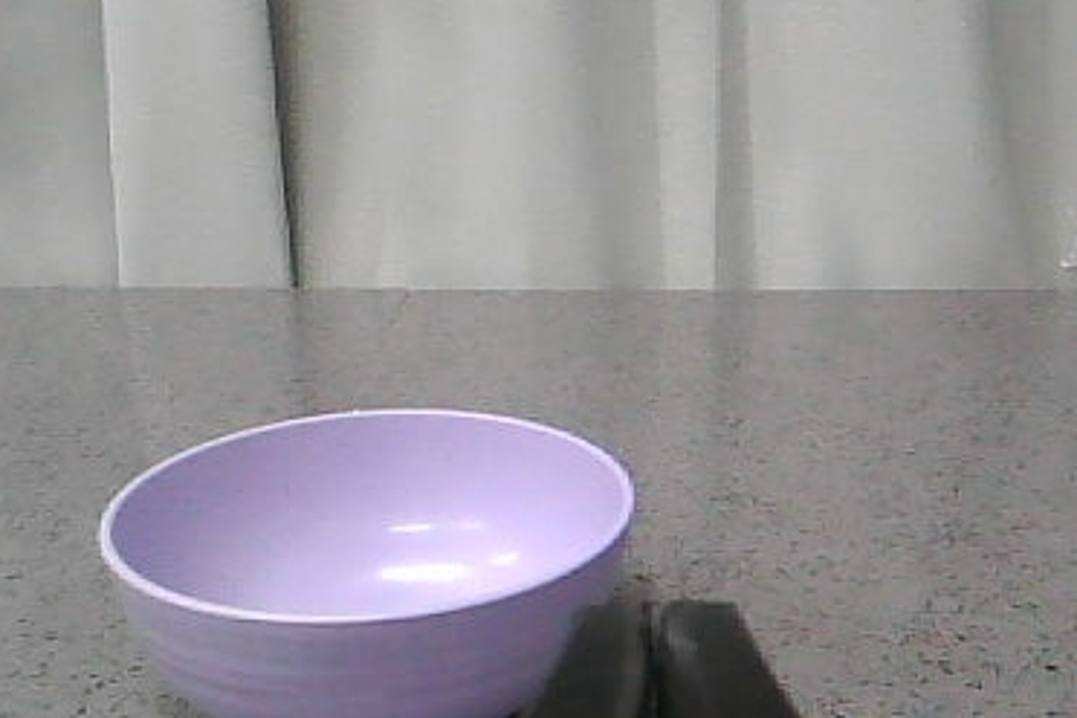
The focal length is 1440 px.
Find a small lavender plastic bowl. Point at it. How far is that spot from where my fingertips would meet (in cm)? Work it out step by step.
Where the fingertips would meet: pixel (661, 710), depth ≈ 12.0 cm
Small lavender plastic bowl: pixel (354, 583), depth ≈ 41.4 cm
Forward = object depth − fingertip depth = 41.4 − 12.0 = 29.4 cm
Right of the fingertips ≈ -8.8 cm
Down from the fingertips ≈ 3.7 cm
Straight-line distance = √(forward² + right² + down²) = √(29.4² + (-8.8)² + 3.7²) = 30.9 cm
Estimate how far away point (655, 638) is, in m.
0.11
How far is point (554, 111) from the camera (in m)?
0.79
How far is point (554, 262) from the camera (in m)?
0.81
